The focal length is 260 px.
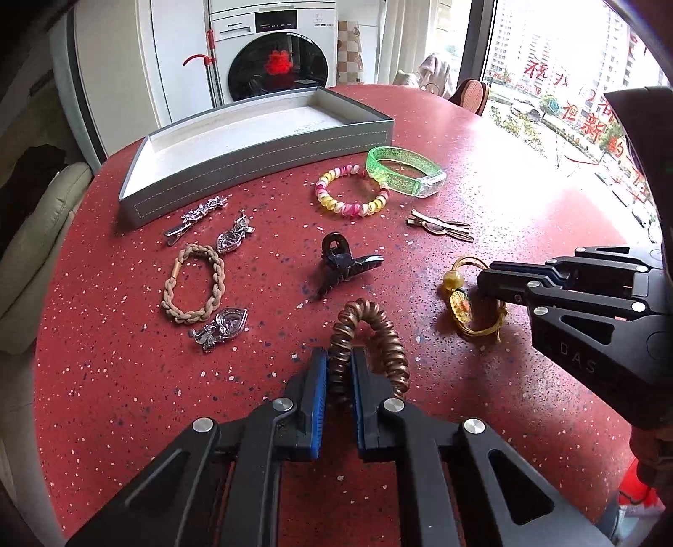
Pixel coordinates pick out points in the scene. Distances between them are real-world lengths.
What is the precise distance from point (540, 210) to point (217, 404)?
0.348 meters

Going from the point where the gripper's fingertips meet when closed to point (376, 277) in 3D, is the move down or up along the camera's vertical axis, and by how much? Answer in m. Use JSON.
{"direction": "up", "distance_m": 0.041}

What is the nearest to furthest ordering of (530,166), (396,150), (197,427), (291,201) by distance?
(197,427) < (291,201) < (396,150) < (530,166)

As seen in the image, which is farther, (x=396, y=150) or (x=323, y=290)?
(x=396, y=150)

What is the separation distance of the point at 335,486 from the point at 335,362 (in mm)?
62

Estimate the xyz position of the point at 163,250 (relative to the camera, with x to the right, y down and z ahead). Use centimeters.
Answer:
(-14.1, -3.0, 17.3)

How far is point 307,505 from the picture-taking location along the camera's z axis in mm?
88

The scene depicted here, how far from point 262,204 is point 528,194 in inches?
11.79

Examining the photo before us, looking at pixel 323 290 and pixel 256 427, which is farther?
pixel 323 290

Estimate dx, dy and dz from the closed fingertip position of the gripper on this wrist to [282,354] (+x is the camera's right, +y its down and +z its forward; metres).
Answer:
(-0.030, 0.001, 0.001)

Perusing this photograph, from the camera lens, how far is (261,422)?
0.218ft

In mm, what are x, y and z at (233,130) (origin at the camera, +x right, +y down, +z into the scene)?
(-150, -224, 299)

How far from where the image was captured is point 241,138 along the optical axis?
0.908ft

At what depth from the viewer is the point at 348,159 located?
246mm

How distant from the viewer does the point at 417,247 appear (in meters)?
0.178

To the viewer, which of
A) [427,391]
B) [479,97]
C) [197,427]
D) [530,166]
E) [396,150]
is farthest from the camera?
[479,97]

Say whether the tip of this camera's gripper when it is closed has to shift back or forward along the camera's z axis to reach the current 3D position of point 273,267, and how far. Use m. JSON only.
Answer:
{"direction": "forward", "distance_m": 0.033}

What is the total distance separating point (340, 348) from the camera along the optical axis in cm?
11.2

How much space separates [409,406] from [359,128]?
251mm

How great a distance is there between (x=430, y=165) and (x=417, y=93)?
0.423 meters

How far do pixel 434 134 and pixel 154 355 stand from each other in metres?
0.407

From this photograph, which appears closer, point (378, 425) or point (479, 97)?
point (378, 425)

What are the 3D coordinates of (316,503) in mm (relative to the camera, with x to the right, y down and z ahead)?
(-11, 99, 89)

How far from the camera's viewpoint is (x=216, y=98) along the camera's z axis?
0.760 meters

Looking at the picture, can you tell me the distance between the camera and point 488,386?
0.397ft

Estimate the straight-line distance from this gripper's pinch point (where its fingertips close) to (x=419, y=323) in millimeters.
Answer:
50

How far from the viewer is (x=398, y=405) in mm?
75
